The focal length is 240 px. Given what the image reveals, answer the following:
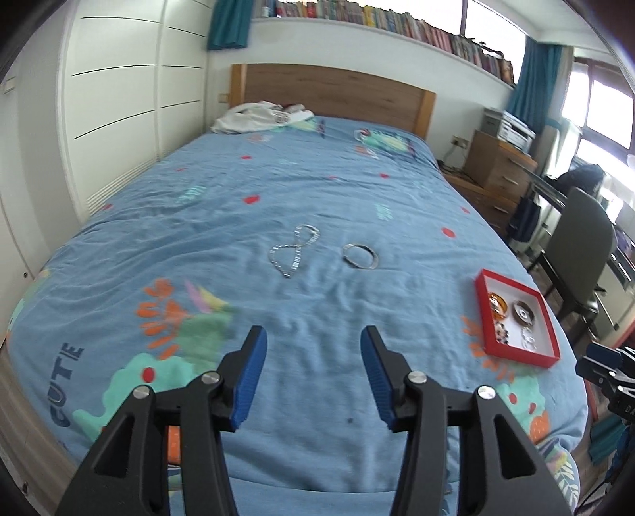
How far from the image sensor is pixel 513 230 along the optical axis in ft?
4.555

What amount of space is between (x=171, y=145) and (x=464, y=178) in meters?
2.157

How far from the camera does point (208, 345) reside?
29.7cm

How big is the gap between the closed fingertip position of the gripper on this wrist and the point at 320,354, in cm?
20.1

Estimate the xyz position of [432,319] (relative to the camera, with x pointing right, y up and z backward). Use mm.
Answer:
(199, -88, -370)

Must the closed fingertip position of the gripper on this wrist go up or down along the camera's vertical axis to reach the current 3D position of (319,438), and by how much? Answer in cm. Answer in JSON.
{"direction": "down", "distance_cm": 15.9}

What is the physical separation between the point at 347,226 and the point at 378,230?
0.253ft

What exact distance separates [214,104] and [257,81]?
443 mm

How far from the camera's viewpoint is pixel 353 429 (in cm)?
23.8

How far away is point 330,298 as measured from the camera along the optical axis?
0.386 metres

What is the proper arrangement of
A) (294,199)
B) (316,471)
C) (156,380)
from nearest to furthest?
(316,471) → (156,380) → (294,199)

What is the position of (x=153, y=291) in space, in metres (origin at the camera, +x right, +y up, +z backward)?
(-0.269, -0.041, -0.343)

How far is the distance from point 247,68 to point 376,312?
1.948 m

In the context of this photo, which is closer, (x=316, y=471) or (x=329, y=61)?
(x=316, y=471)

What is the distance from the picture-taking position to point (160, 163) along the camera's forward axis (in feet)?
2.689

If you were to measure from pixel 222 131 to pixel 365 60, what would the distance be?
3.830ft

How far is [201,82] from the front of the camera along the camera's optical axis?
4.543ft

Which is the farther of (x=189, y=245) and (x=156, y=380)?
(x=189, y=245)

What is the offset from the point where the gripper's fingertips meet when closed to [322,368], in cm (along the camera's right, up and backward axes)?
(1.1, -9.7, -16.9)

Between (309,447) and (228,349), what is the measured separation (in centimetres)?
16.4

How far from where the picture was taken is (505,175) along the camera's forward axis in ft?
4.439

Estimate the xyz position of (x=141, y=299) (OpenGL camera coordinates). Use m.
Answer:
(-0.286, -0.053, -0.329)

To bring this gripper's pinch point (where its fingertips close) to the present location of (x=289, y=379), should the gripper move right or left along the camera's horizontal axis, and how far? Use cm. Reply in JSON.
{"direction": "left", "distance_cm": 3.1}

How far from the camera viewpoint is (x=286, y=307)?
36.1 cm

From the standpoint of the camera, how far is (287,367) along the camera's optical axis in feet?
0.970

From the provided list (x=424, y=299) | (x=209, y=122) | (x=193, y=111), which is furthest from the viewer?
(x=209, y=122)
